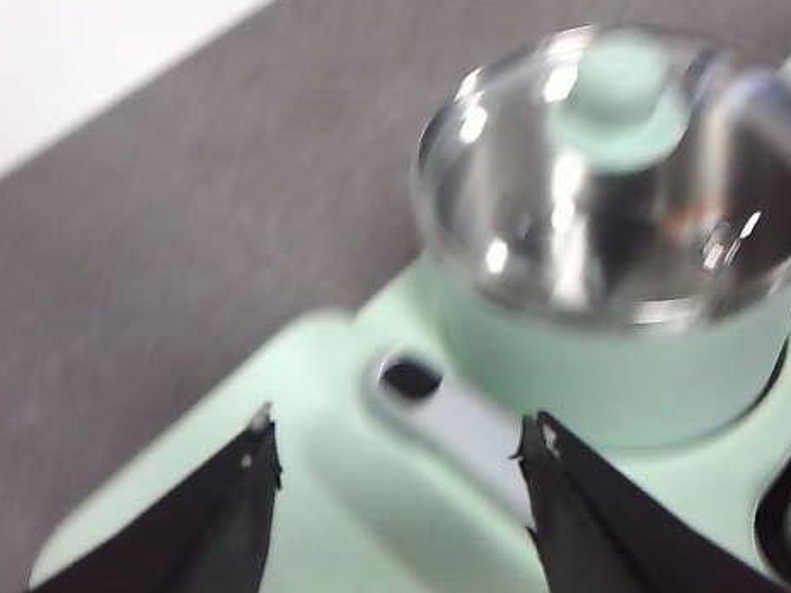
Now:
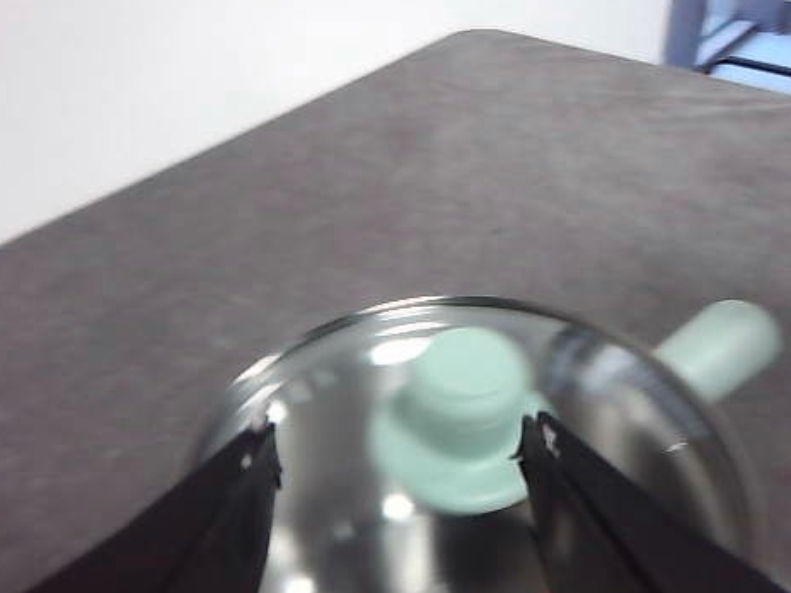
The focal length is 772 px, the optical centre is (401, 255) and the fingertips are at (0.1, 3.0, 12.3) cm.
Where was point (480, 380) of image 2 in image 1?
[633, 72]
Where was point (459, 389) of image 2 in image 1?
[618, 77]
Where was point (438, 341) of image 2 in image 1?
[597, 49]
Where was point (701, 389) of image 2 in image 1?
out of view
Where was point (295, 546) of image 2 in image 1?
[493, 238]
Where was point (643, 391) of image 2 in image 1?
[762, 107]
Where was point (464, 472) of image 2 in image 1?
[624, 137]
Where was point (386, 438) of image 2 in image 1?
[563, 123]
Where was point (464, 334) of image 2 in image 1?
[617, 45]
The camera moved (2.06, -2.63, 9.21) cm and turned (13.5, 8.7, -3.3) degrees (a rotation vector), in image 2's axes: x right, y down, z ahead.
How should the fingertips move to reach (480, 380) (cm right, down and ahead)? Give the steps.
In image 1: (633, 72)
Lens distortion: small
With the camera's turn undone = (633, 72) rotated by (-13.5, -8.7, 3.3) degrees = (510, 270)
Shift in y = 270 - 380 = -110 px
Pixels from centre = 270 - 255 = 15 px
Depth = (focal length * move down - pixels from centre * move ahead) / shift = (772 * (-2.63) - 15 * 9.21) / (-110) = (-2030.36 - 138.15) / (-110) = -2168.51 / (-110) = 19.7 cm
Right of the camera = (x - centre x) * depth / focal length = (480 - 401) * 19.7 / 772 = 2.0 cm
Down from the camera = (y - centre y) * depth / focal length = (380 - 255) * 19.7 / 772 = 3.2 cm
Offset = (right, down, depth) - fingertips = (2.0, 3.2, 19.7) - (0.1, 3.0, 12.3) = (1.9, 0.2, 7.4) cm
Between the fingers? no
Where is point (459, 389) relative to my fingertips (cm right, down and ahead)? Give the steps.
In image 1: (618, 77)
Lens distortion: small
With the camera's turn undone = (618, 77) rotated by (-13.5, -8.7, 3.3) degrees = (496, 273)
Shift in y = 273 - 389 = -116 px
Pixels from centre = 273 - 255 = 18 px
Depth = (focal length * move down - pixels from centre * move ahead) / shift = (772 * (-2.63) - 18 * 9.21) / (-116) = (-2030.36 - 165.78) / (-116) = -2196.14 / (-116) = 18.9 cm
Right of the camera = (x - centre x) * depth / focal length = (459 - 401) * 18.9 / 772 = 1.4 cm
Down from the camera = (y - centre y) * depth / focal length = (389 - 255) * 18.9 / 772 = 3.3 cm
Offset = (right, down, depth) - fingertips = (1.4, 3.3, 18.9) - (0.1, 3.0, 12.3) = (1.3, 0.3, 6.6) cm
Between the fingers? no
